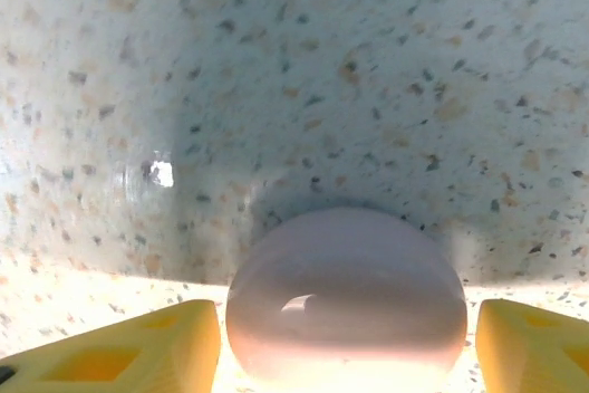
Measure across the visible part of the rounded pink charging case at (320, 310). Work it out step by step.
Actual size ≈ 4.6 cm
Endpoints: (227, 310), (465, 310)
Size in the image = 465 − 227 = 238 px
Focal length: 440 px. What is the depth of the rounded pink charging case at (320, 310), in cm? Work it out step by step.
Distance from the camera = focal length × actual size / size in the image = 440 × 4.6 / 238 = 8.5 cm
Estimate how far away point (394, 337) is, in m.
0.083
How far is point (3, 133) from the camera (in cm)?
8.8
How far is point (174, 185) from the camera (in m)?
0.092
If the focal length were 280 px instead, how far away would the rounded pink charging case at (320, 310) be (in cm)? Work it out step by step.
Distance from the camera = focal length × actual size / size in the image = 280 × 4.6 / 238 = 5.4 cm
